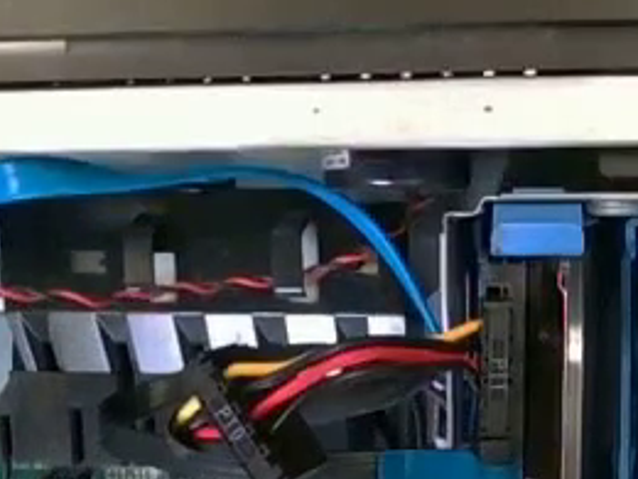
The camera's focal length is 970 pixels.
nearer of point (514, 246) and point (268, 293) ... point (514, 246)
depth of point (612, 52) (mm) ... 156
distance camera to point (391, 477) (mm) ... 183
